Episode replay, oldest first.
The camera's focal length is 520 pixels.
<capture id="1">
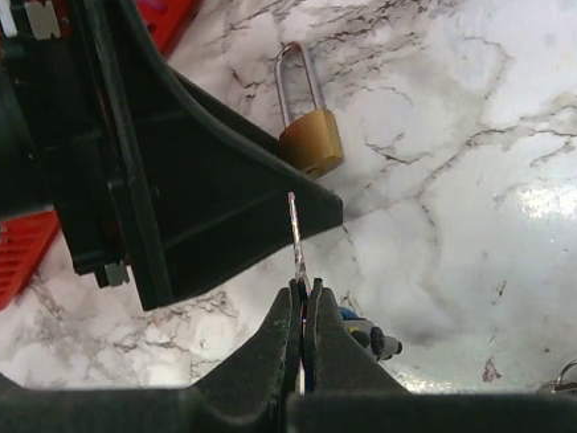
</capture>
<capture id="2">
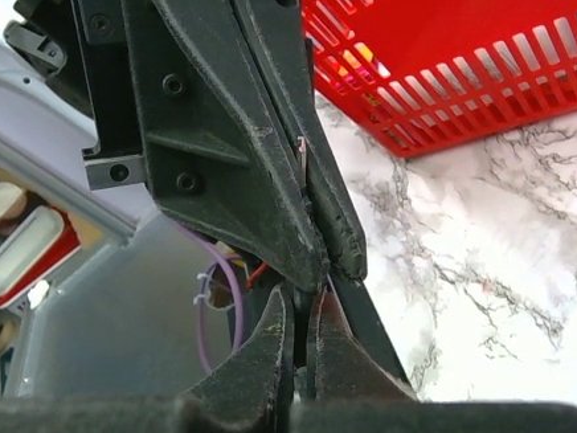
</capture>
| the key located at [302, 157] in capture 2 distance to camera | 12.3 cm. |
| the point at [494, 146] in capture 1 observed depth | 19.3 cm. |
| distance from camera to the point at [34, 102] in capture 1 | 15.2 cm. |
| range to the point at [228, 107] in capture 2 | 12.7 cm. |
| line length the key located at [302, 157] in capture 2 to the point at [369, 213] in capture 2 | 42.3 cm. |
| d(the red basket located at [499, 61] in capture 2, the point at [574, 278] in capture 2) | 17.6 cm. |
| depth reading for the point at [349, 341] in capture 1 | 10.3 cm. |
